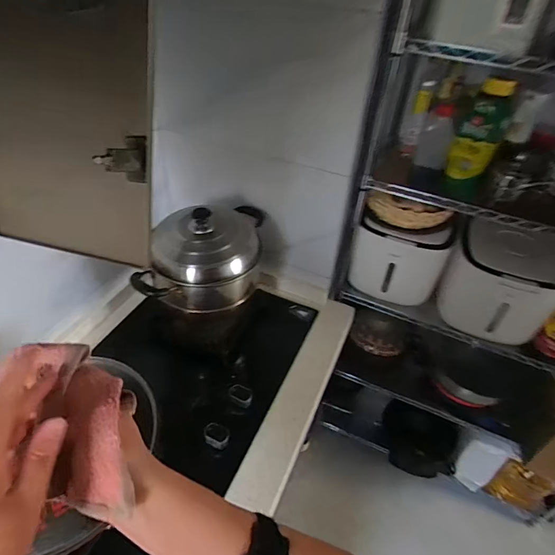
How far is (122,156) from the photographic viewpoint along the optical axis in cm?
34.4

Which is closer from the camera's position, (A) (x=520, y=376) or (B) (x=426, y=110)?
(B) (x=426, y=110)

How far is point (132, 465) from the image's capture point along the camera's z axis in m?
0.33

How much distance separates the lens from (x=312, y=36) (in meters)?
0.71

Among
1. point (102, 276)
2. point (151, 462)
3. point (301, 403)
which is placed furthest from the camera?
point (102, 276)

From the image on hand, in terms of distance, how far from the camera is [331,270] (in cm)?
107.2

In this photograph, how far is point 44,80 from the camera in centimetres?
44.7

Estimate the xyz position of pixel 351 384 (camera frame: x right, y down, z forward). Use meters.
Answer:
(0.320, 0.462, 1.673)

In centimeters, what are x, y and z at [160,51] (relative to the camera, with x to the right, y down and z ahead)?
(-25.7, -49.8, 85.5)

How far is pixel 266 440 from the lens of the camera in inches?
30.78

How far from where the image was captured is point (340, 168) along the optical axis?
0.85 metres

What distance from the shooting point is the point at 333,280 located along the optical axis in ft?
3.63

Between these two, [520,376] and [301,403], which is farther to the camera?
[520,376]

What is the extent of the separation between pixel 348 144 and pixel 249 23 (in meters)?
0.30

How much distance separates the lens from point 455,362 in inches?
46.03

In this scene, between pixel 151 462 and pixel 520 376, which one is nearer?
pixel 151 462

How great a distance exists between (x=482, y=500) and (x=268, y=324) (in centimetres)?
103.4

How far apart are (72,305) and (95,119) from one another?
58.6 centimetres

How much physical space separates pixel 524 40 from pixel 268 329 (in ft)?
2.65

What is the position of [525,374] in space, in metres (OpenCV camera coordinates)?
(0.645, 0.252, 1.009)

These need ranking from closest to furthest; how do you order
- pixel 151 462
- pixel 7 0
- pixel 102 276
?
pixel 151 462 → pixel 7 0 → pixel 102 276

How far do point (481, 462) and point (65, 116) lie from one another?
151.6cm

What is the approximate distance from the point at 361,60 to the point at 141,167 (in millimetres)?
505
